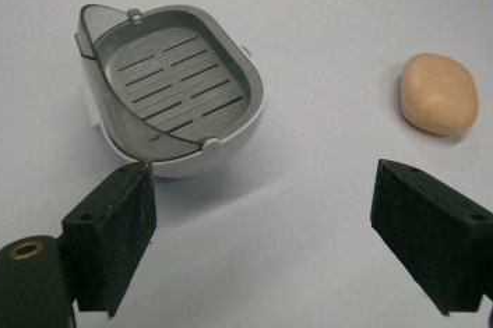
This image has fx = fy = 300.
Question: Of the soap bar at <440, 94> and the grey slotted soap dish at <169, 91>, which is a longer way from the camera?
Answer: soap bar

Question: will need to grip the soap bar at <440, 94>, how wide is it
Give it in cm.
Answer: 5.9

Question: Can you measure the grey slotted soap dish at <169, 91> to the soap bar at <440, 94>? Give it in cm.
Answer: 20.0

